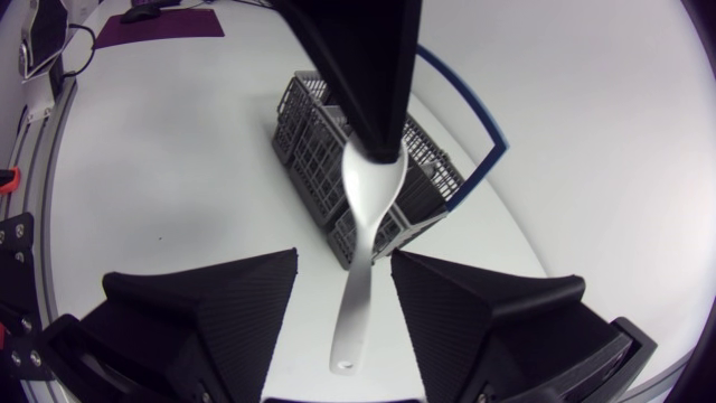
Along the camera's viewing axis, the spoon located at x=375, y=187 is 11 cm out.
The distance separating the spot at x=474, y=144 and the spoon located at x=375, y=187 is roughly 67 cm.
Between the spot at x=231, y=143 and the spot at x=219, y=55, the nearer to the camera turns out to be the spot at x=231, y=143.
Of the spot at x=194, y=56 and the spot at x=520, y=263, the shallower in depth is the spot at x=194, y=56.
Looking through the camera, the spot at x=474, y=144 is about 66 cm away.
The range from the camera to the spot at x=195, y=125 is 30 cm.
